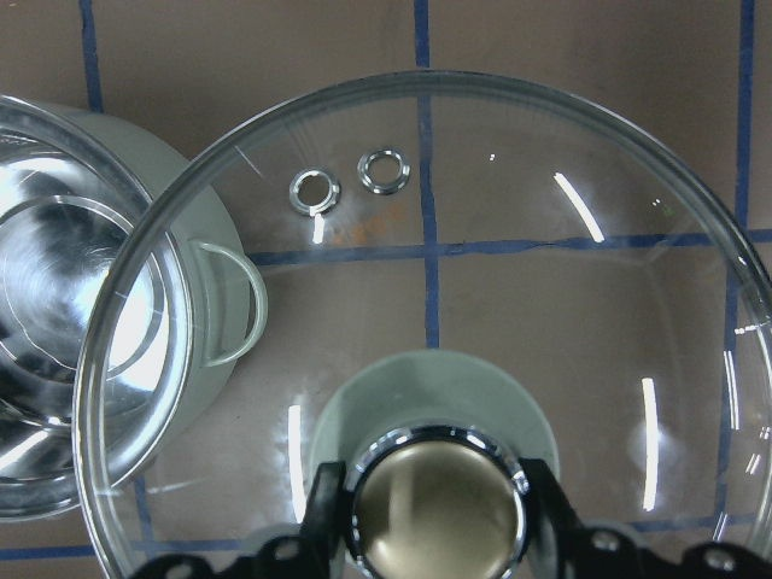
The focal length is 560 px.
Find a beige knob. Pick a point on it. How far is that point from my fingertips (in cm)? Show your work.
Where the fingertips would meet: pixel (429, 491), depth: about 16.0 cm
Beige knob: pixel (436, 512), depth: about 12.9 cm
Forward = object depth - fingertip depth = 12.9 - 16.0 = -3.1 cm
Right of the fingertips: about -0.1 cm
Down from the fingertips: about -0.7 cm
Total distance = sqrt(forward^2 + right^2 + down^2) = sqrt((-3.1)^2 + (-0.1)^2 + (-0.7)^2) = 3.2 cm
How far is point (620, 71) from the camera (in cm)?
40.5
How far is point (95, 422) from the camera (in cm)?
19.4
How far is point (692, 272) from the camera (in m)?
0.403
